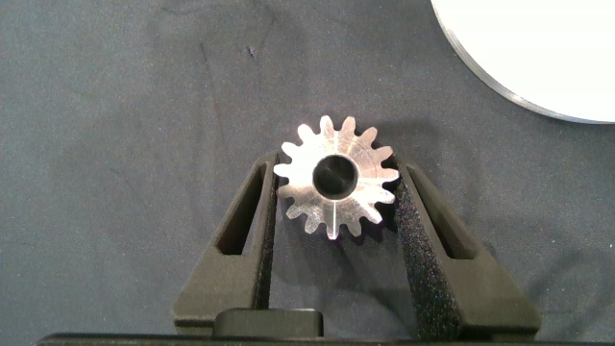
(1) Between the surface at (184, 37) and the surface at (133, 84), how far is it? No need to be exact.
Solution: approximately 3 centimetres
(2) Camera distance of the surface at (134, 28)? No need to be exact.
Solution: approximately 14 centimetres
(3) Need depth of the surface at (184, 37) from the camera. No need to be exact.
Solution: approximately 13 centimetres
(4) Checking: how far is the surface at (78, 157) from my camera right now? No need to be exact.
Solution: approximately 14 centimetres
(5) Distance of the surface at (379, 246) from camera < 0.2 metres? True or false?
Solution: true
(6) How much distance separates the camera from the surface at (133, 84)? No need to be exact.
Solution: approximately 14 centimetres
